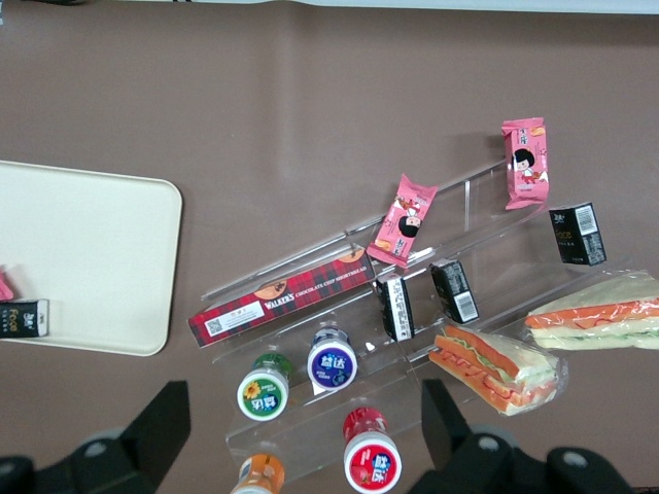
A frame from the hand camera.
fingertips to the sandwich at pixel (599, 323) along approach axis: 0.244 m
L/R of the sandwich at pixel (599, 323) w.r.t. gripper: right
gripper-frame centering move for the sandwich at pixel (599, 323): right: 0.281 m; down: 0.056 m
